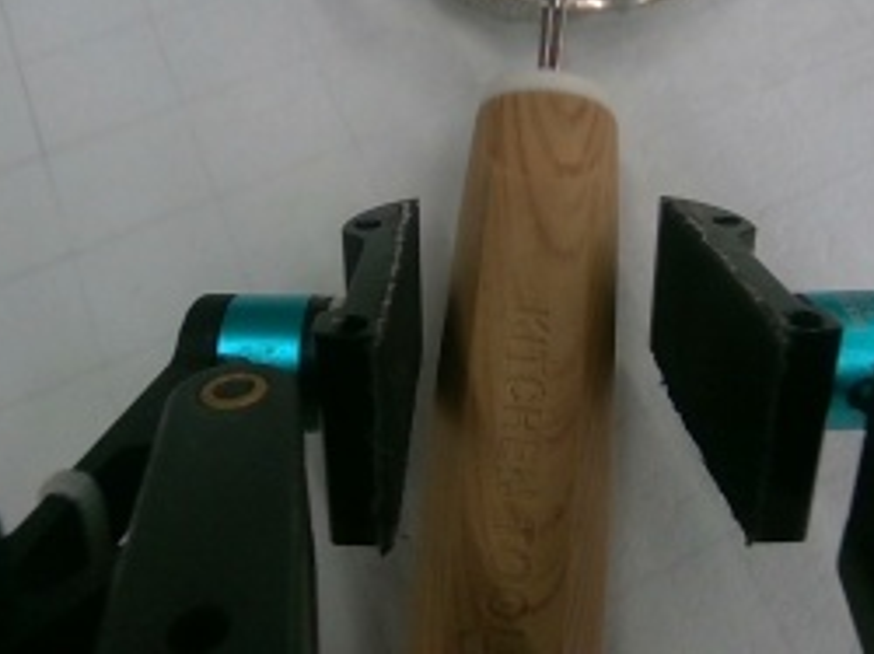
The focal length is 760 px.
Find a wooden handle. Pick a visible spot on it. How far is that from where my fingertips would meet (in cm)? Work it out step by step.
Where the fingertips would meet: pixel (520, 277), depth ≈ 11.2 cm
Wooden handle: pixel (508, 592), depth ≈ 8.5 cm
Forward = object depth - fingertip depth = 8.5 - 11.2 = -2.7 cm
Right of the fingertips ≈ -0.3 cm
Down from the fingertips ≈ 3.4 cm
Total distance = √(forward² + right² + down²) = √((-2.7)² + (-0.3)² + 3.4²) = 4.4 cm
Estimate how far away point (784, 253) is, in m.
0.121
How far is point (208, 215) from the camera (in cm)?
12.3
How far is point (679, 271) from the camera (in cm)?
8.9
